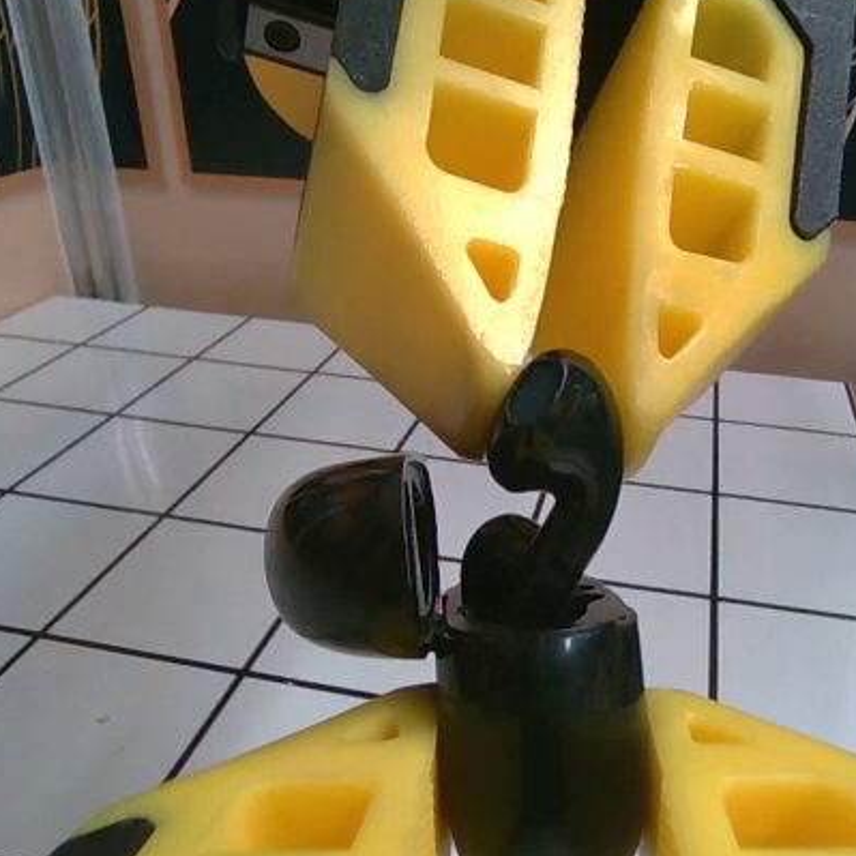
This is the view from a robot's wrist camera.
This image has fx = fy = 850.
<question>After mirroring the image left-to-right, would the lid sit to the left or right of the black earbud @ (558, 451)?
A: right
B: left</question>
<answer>A</answer>
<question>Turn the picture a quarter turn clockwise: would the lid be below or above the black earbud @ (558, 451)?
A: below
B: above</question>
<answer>B</answer>
